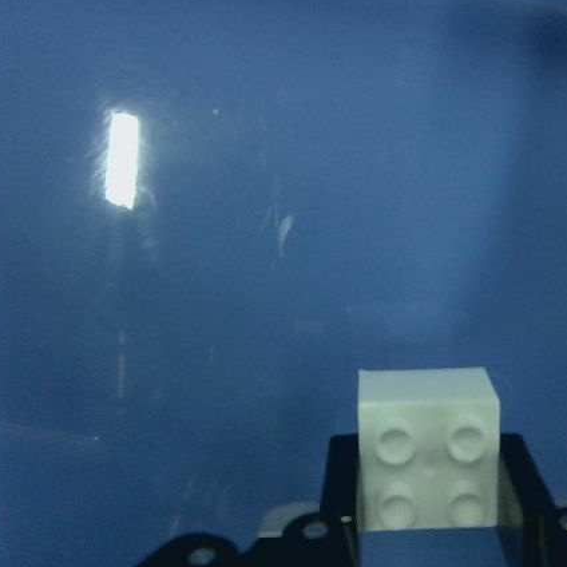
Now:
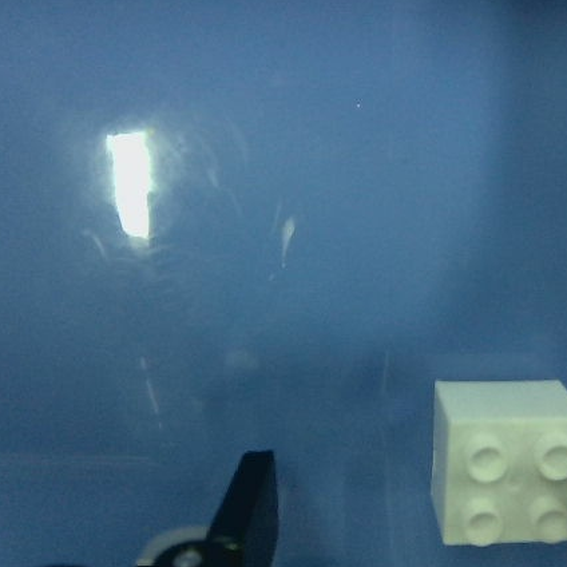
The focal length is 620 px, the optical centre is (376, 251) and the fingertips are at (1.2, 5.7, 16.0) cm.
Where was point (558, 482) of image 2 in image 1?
[468, 464]
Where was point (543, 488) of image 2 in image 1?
[457, 472]
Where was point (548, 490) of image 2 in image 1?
[462, 473]
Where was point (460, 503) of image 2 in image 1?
[374, 486]
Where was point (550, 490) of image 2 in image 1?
[463, 473]
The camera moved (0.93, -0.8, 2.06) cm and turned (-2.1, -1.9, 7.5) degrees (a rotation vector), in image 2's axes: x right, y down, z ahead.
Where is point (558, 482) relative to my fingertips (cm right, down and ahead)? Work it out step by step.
In image 1: (468, 464)
Lens distortion: small
Without the rotation = (468, 464) rotated by (2.1, 1.9, -7.5) degrees = (513, 425)
Parallax in y = 425 - 482 = -57 px
Pixels from centre = 425 - 251 = 174 px
Depth = (focal length * move down - pixels from centre * move ahead) / parallax = (620 * (-0.8) - 174 * 2.06) / (-57) = (-496 - 358.44) / (-57) = -854.44 / (-57) = 15.0 cm
Right of the camera = (x - centre x) * depth / focal length = (558 - 376) * 15.0 / 620 = 4.4 cm
Down from the camera = (y - centre y) * depth / focal length = (482 - 251) * 15.0 / 620 = 5.6 cm
Offset = (right, down, depth) - fingertips = (4.4, 5.6, 15.0) - (1.2, 5.7, 16.0) = (3.2, -0.1, -1.0) cm
Between the fingers? maybe
